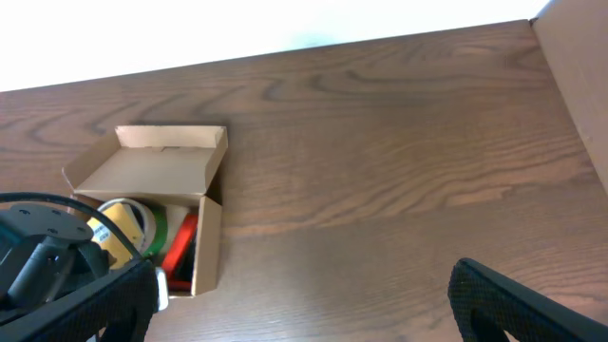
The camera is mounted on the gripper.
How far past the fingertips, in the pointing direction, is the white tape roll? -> Around 299 mm forward.
